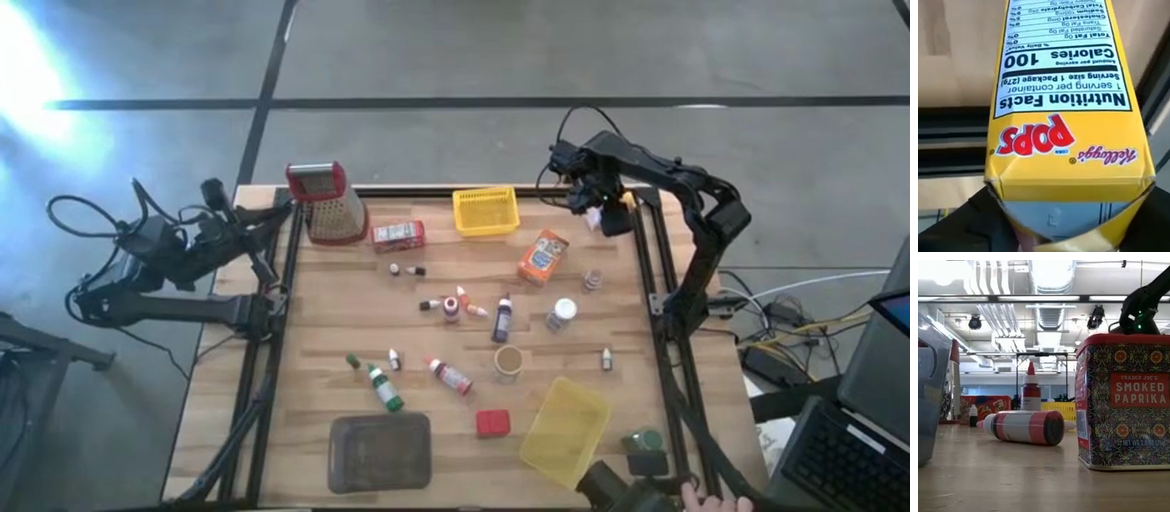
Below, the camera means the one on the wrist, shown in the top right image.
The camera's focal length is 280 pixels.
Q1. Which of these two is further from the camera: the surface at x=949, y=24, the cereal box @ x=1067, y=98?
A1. the surface at x=949, y=24

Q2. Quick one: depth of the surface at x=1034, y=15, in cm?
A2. 9.3 cm

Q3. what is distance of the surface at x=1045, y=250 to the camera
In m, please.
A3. 0.080 m

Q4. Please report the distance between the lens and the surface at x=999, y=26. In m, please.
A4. 0.169 m

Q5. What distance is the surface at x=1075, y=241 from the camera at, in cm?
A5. 7.5 cm

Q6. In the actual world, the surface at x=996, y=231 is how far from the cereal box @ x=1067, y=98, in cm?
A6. 3.7 cm

